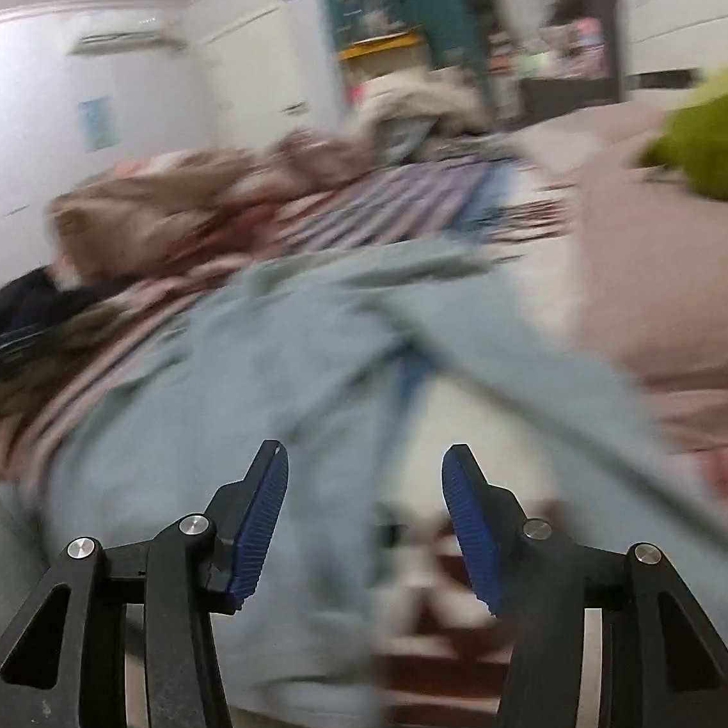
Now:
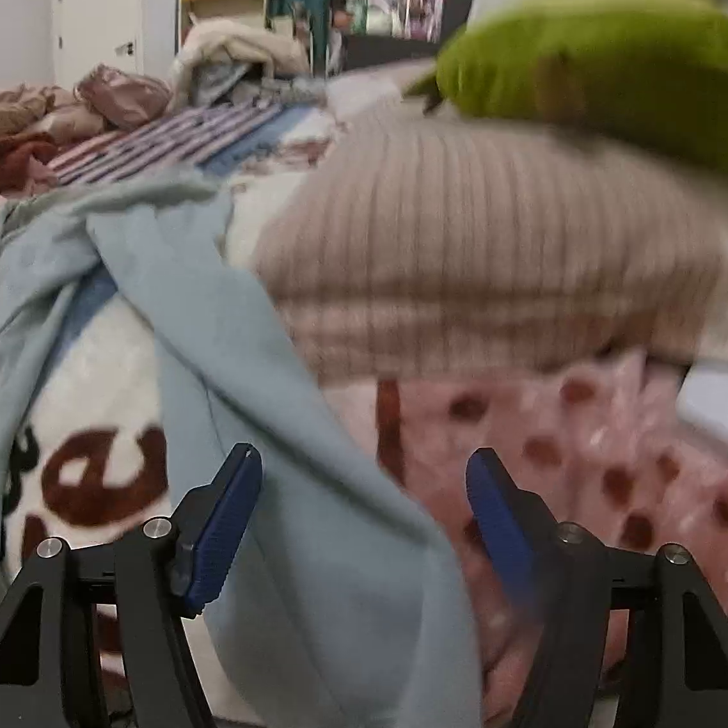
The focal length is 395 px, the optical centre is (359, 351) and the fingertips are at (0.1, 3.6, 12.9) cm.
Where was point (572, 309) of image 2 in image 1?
out of view
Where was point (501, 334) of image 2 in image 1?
out of view
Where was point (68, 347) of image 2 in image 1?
[411, 421]
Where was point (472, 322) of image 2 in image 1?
out of view
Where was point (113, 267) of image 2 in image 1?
[434, 344]
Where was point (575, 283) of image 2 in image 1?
out of view
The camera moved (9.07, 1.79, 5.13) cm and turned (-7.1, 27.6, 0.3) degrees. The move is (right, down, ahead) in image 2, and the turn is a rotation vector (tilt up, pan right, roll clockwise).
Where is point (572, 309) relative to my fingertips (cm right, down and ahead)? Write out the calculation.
In image 1: out of view, so can't triangulate
Depth ≈ 17.0 cm
Right of the camera ≈ 10.3 cm
Down from the camera ≈ -2.0 cm
From the fingertips = (right, down, depth) - fingertips = (10.3, -2.0, 17.0) - (0.1, 3.6, 12.9) = (10.2, -5.6, 4.1) cm
If I closed now, would that point be between the fingertips? no
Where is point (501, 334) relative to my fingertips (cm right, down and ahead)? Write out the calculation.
In image 1: out of view, so can't triangulate
Depth ≈ 18.0 cm
Right of the camera ≈ 6.8 cm
Down from the camera ≈ -0.8 cm
From the fingertips = (right, down, depth) - fingertips = (6.8, -0.8, 18.0) - (0.1, 3.6, 12.9) = (6.7, -4.4, 5.1) cm
If I closed now, would that point be between the fingertips? no
